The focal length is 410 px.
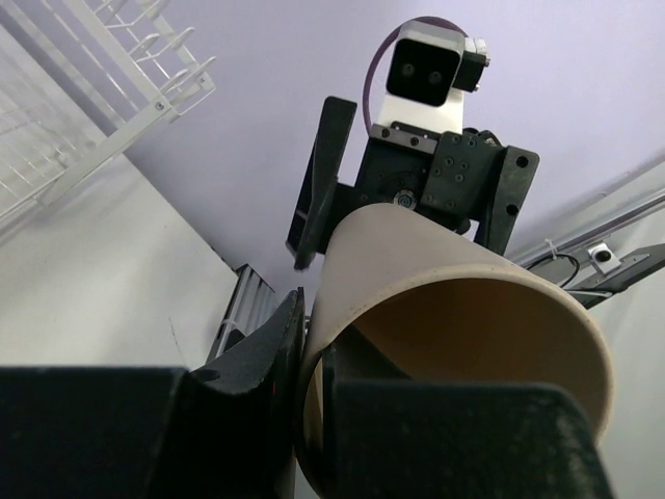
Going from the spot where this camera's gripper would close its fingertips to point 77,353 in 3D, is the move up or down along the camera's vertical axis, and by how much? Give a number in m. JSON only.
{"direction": "down", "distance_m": 0.093}

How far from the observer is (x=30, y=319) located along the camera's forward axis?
414 millimetres

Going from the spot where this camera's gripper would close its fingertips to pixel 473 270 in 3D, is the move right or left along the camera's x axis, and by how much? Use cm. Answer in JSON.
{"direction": "right", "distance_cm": 3.8}

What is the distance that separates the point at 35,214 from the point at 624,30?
35.56 inches

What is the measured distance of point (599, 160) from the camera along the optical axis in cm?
76.3

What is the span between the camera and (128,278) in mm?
556

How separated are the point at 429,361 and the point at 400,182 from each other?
0.478 ft

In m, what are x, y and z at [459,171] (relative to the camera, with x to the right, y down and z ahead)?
(0.084, -0.053, 0.265)

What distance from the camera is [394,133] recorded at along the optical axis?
0.27 m

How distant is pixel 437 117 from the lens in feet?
0.91

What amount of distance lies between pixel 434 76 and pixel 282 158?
1.642 ft

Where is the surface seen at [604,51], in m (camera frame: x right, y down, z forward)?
(0.452, -0.332, 0.665)

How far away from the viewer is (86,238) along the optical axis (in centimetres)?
52.9

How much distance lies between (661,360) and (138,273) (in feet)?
4.10

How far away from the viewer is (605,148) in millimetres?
751

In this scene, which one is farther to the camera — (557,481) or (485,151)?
(485,151)

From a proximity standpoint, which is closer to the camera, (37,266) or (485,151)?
(485,151)

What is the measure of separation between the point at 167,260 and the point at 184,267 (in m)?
0.04

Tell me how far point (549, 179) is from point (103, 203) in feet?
2.55

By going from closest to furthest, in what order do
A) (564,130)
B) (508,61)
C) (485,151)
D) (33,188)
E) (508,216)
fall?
1. (508,216)
2. (485,151)
3. (33,188)
4. (508,61)
5. (564,130)

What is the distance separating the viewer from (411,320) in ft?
0.63

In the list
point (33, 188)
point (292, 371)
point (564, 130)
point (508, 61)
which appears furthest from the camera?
point (564, 130)

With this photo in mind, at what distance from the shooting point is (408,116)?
27.8 cm

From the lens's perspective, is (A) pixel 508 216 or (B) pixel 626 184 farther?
(B) pixel 626 184

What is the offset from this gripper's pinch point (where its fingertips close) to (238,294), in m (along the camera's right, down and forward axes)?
(-0.168, 0.062, 0.616)

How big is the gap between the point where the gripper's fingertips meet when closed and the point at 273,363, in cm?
6.8

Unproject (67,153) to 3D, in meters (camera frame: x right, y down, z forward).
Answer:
(-0.374, -0.140, 0.571)
